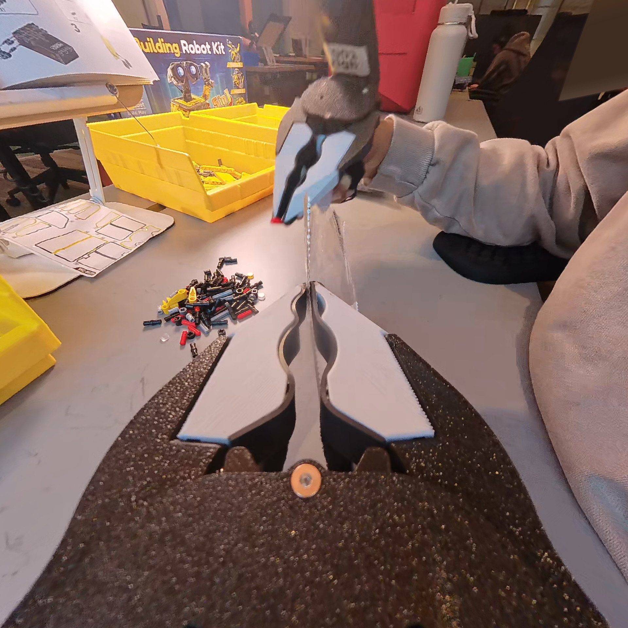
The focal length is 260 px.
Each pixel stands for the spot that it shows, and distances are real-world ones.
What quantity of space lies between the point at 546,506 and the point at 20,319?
390 millimetres

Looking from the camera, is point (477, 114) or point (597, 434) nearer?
point (597, 434)

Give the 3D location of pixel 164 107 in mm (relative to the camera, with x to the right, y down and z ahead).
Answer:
(-313, -430, 549)

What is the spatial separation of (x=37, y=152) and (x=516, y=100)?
280.8 cm

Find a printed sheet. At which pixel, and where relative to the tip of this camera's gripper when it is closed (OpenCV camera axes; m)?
(78, 234), offset (-0.320, -0.093, 0.205)

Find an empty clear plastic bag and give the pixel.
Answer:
[326, 251]

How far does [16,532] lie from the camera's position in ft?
0.499

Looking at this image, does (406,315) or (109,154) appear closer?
(406,315)

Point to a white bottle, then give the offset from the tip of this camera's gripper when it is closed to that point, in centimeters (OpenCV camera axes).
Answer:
[438,64], offset (34.2, -67.1, 57.1)

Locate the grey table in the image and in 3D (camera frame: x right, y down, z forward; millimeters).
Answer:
[102,391], at (-174, 63, 216)

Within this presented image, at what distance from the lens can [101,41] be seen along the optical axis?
0.968 feet

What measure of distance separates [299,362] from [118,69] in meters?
0.395

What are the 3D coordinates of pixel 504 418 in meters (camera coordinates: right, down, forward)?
(0.153, 0.084, 0.211)

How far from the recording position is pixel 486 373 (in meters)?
0.242

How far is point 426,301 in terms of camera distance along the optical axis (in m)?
0.311

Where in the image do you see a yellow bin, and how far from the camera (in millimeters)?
(176, 163), 370 millimeters

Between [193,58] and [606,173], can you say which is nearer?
[606,173]

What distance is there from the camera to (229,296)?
290 millimetres

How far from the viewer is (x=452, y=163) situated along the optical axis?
1.030ft

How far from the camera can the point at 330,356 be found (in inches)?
4.04

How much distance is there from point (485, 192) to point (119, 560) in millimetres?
426

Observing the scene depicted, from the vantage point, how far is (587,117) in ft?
0.987
